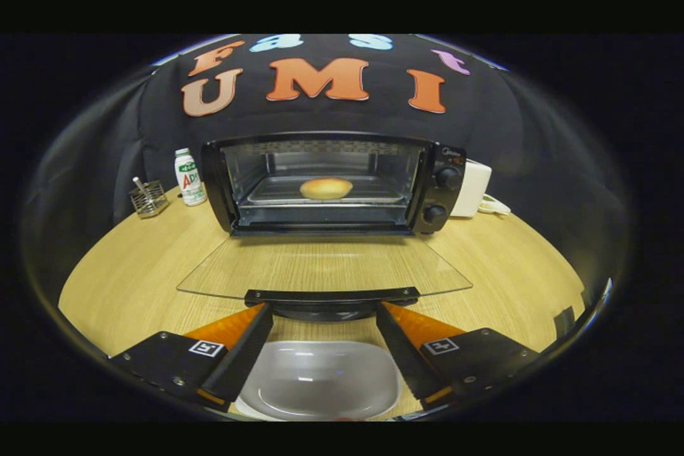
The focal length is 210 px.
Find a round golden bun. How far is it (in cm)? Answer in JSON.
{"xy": [326, 187], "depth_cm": 28.5}
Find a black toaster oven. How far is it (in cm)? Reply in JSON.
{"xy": [405, 171], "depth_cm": 28.7}
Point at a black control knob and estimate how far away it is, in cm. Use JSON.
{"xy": [449, 176], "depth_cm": 22.8}
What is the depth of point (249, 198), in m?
0.293
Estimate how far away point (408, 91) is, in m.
0.526
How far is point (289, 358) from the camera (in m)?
0.166
